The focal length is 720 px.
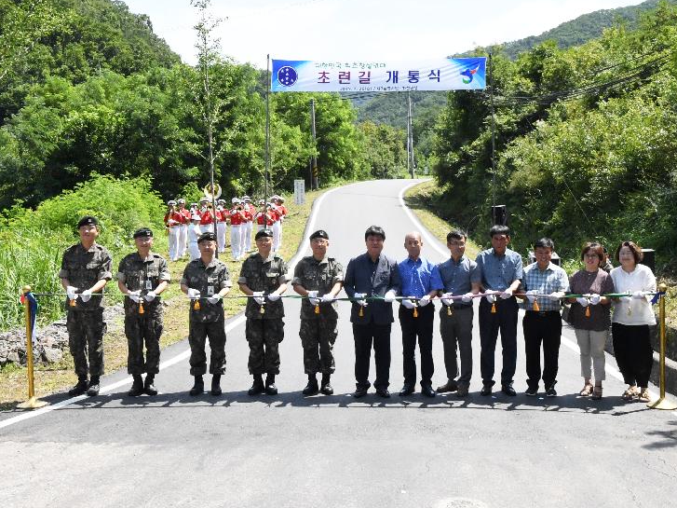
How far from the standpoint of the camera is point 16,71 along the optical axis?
33.9ft

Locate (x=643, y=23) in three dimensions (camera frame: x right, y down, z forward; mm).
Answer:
(18489, -13967, 43632)

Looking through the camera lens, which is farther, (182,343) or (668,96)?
(668,96)

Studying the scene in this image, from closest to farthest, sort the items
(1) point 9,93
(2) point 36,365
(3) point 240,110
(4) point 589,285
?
(4) point 589,285 → (2) point 36,365 → (3) point 240,110 → (1) point 9,93

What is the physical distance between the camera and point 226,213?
24.4 metres

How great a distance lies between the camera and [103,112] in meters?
40.4

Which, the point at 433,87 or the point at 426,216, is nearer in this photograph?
the point at 433,87

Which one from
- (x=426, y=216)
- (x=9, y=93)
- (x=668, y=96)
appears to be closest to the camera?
(x=668, y=96)

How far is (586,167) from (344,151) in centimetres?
4499

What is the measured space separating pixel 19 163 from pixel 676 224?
33.2 metres

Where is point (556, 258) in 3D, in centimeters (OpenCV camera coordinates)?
(287, 6, 946)

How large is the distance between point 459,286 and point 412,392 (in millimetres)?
1326

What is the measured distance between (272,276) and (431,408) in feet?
7.78

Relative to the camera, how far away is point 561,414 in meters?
7.30

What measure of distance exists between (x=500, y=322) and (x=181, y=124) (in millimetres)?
35324

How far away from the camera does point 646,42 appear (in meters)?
36.8

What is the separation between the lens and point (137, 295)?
322 inches

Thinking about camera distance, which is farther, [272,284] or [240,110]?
[240,110]

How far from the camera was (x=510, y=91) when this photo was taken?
39.7 meters

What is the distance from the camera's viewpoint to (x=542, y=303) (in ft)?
26.5

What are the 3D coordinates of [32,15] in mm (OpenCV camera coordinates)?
(-4146, -3227, 9872)

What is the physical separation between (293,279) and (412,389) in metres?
1.85

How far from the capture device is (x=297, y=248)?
86.6ft
